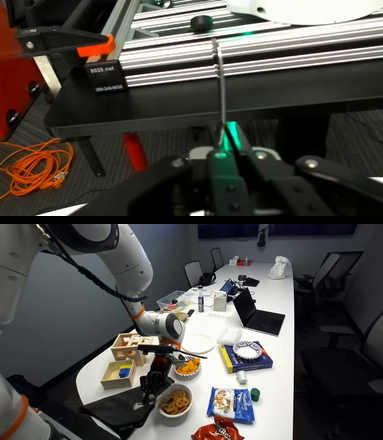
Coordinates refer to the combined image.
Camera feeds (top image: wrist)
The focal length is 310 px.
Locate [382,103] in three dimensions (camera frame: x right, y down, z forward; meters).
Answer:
(0.161, -0.004, 0.274)

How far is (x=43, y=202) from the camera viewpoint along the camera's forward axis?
130.5cm

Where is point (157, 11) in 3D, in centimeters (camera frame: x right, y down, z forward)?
(-4.4, -12.4, 39.3)

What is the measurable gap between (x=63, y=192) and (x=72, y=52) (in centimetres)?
115.8

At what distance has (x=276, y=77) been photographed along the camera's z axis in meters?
0.31

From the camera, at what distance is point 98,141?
1.55 meters

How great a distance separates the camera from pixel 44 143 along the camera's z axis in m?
1.59

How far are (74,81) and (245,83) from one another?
8.03 inches

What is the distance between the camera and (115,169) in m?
1.40

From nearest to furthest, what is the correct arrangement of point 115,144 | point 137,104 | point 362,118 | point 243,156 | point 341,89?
point 243,156
point 341,89
point 137,104
point 362,118
point 115,144

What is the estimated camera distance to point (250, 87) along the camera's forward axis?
1.006 ft

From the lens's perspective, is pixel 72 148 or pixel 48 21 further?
pixel 72 148

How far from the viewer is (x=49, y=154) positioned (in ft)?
4.95

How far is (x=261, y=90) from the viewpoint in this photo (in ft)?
0.98

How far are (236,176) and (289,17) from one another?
24.6 centimetres

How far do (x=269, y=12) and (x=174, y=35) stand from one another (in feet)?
0.33

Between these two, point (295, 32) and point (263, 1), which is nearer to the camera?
point (295, 32)

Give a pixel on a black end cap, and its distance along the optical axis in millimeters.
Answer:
(106, 77), 320 millimeters
